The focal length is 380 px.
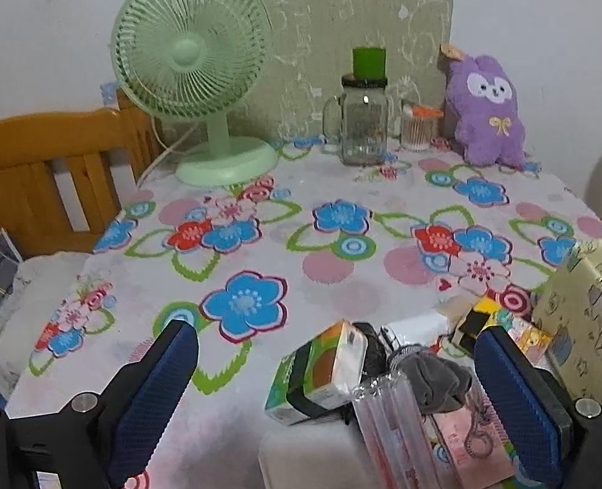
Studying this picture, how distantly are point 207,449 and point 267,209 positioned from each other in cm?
32.3

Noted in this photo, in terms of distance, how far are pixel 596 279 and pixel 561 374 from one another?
0.089m

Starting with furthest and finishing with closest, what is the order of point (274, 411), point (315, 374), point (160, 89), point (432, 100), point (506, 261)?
point (432, 100) > point (160, 89) > point (506, 261) > point (274, 411) > point (315, 374)

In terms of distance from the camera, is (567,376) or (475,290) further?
(475,290)

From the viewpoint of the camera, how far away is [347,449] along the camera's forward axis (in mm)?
221

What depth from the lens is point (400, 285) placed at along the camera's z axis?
36.0cm

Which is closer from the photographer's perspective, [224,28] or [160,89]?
[224,28]

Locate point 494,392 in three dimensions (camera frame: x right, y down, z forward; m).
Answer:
(0.056, 0.045, 0.095)

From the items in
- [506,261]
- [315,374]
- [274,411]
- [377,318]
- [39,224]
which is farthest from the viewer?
[39,224]

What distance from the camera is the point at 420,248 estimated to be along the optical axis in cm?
40.7

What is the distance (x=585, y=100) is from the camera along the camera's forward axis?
0.633 m

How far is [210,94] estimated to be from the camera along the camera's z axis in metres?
0.453

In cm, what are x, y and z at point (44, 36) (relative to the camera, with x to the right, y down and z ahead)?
(-53.9, -40.7, 55.7)

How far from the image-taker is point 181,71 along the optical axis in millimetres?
419

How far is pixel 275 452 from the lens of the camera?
0.703 ft

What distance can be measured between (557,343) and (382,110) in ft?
1.391

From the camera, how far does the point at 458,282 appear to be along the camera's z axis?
356 millimetres

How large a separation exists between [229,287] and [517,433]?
324mm

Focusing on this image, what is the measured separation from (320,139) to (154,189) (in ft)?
1.059

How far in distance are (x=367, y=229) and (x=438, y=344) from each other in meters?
0.182

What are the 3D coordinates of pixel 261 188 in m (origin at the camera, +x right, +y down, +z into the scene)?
(-0.058, -0.081, 0.548)

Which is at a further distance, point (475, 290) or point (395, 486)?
point (475, 290)

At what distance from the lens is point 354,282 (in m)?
0.371
